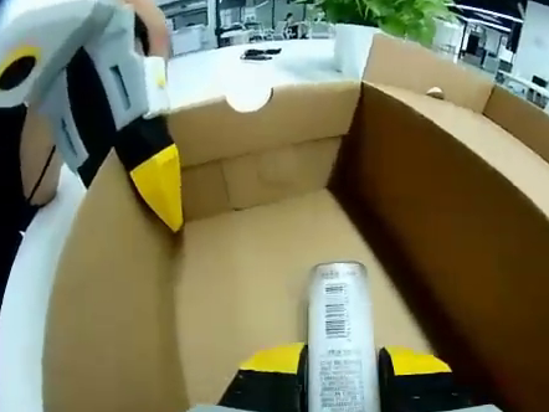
[request] For this image, determine the depth of pixel x=339, y=135.
[reply] 18.5 cm
[request] When you look at this picture and think about how far things are from the camera, which would you say is nearer, pixel x=143, y=175 or pixel x=404, y=91?
[reply] pixel x=143, y=175
[request] How far does pixel x=271, y=225 sit from pixel x=143, y=175?
[reply] 9.9 cm
